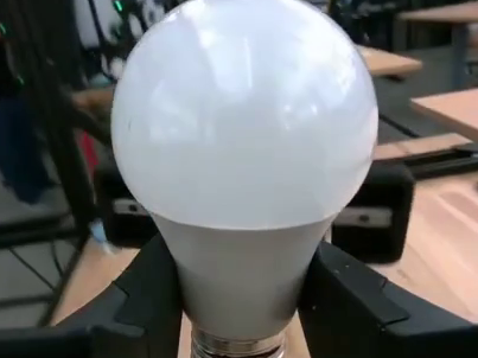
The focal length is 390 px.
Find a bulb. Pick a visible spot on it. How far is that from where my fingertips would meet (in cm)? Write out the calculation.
Where the fingertips would meet: pixel (253, 252), depth ≈ 10.9 cm
Bulb: pixel (244, 110), depth ≈ 6.2 cm
Forward = object depth - fingertip depth = 6.2 - 10.9 = -4.7 cm
Right of the fingertips ≈ -0.6 cm
Down from the fingertips ≈ -3.1 cm
Total distance = √(forward² + right² + down²) = √((-4.7)² + (-0.6)² + (-3.1)²) = 5.7 cm
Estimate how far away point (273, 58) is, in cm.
6.4
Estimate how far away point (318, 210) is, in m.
0.07
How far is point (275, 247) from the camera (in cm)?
7.1
